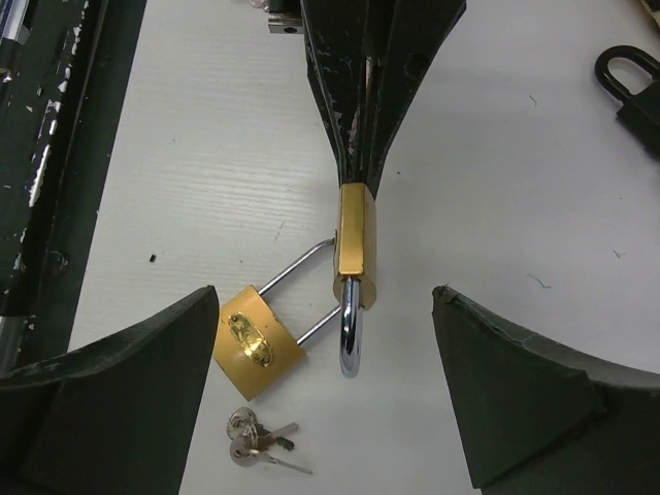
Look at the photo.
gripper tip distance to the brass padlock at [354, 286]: 0.5 inches
